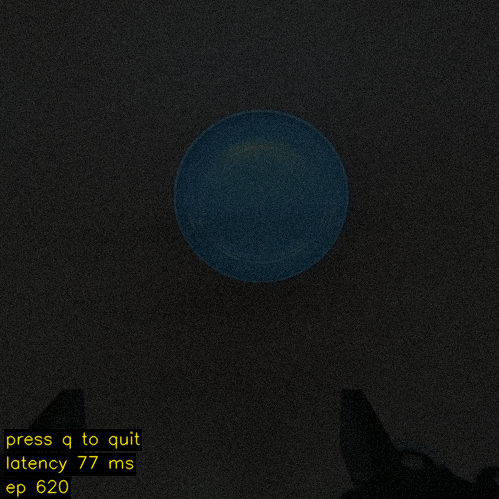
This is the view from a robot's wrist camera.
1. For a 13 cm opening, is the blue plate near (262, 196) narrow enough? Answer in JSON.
{"answer": false}
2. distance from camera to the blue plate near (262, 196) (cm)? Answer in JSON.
{"answer_cm": 50.6}
